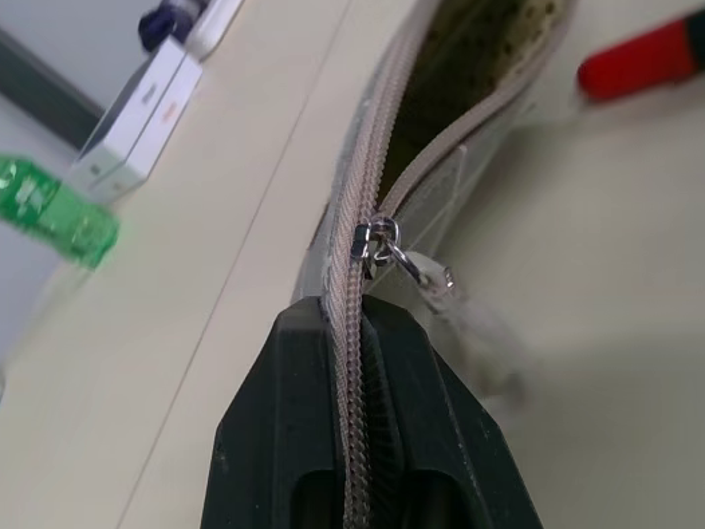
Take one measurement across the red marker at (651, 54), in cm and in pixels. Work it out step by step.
True size ~ 1.7 cm
Endpoints: (643, 34), (663, 83)
Size in pixels = sqrt((663 - 643)**2 + (83 - 34)**2) = 53 px
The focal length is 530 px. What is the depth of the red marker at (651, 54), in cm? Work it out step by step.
Distance = focal length * true size / size in pixels = 530 * 1.7 / 53 = 17.0 cm
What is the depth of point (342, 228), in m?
0.087
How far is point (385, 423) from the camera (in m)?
0.065
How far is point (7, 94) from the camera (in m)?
0.853
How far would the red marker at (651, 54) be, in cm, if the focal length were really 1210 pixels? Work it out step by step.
Distance = focal length * true size / size in pixels = 1210 * 1.7 / 53 = 38.8 cm
